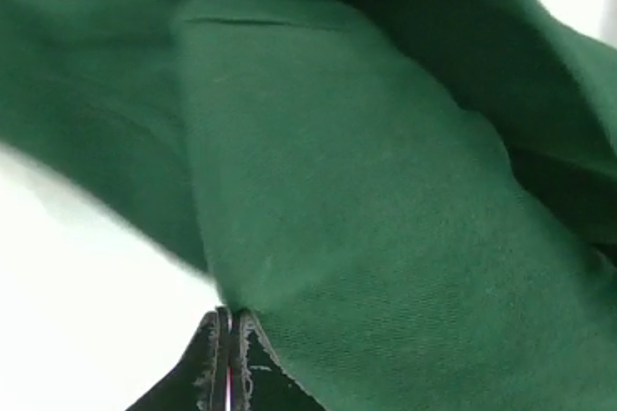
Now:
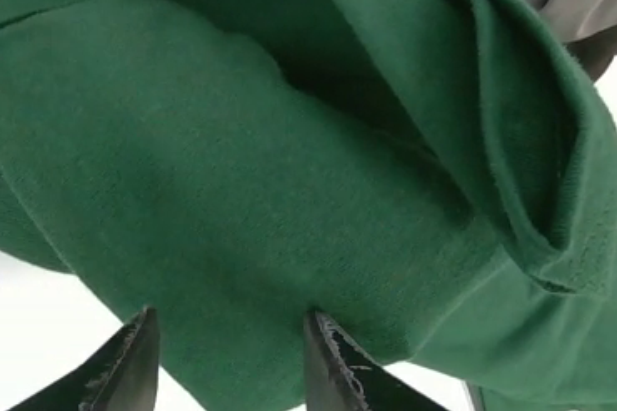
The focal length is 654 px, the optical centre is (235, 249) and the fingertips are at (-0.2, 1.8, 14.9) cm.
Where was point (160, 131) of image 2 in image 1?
[382, 182]
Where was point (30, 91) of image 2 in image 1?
[253, 93]
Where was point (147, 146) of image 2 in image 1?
[361, 191]
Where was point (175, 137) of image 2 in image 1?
[396, 194]
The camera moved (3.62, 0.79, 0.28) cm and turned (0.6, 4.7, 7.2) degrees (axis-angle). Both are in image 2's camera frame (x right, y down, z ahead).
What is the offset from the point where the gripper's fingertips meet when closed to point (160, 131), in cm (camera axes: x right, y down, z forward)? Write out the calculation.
Match in image 1: (382, 182)
Lens distortion: small
With the camera's turn undone = (382, 182) rotated by (-0.6, -4.7, -7.2) degrees = (318, 176)
Shift in x = 318 - 160 = 158 px
Pixels from centre = 318 - 235 = 83 px
Depth = (focal length * move right - pixels from centre * move ahead) / shift = (654 * 3.62 - 83 * 0.28) / 158 = (2367.48 - 23.24) / 158 = 2344.24 / 158 = 14.8 cm
Right of the camera = (x - centre x) * depth / focal length = (160 - 235) * 14.8 / 654 = -1.7 cm
Down from the camera = (y - centre y) * depth / focal length = (131 - 249) * 14.8 / 654 = -2.7 cm
Offset = (right, down, depth) - fingertips = (-1.7, -2.7, 14.8) - (-0.2, 1.8, 14.9) = (-1.5, -4.5, -0.1) cm
If I closed now, would that point be between the fingertips? no
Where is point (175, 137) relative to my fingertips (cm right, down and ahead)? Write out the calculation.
Match in image 1: (396, 194)
Lens distortion: small
With the camera's turn undone = (396, 194) rotated by (-0.6, -4.7, -7.2) degrees = (333, 186)
Shift in x = 333 - 175 = 158 px
Pixels from centre = 333 - 235 = 98 px
Depth = (focal length * move right - pixels from centre * move ahead) / shift = (654 * 3.62 - 98 * 0.28) / 158 = (2367.48 - 27.44) / 158 = 2340.04 / 158 = 14.8 cm
Right of the camera = (x - centre x) * depth / focal length = (175 - 235) * 14.8 / 654 = -1.4 cm
Down from the camera = (y - centre y) * depth / focal length = (137 - 249) * 14.8 / 654 = -2.5 cm
Offset = (right, down, depth) - fingertips = (-1.4, -2.5, 14.8) - (-0.2, 1.8, 14.9) = (-1.2, -4.3, -0.1) cm
If I closed now, would that point be between the fingertips? no
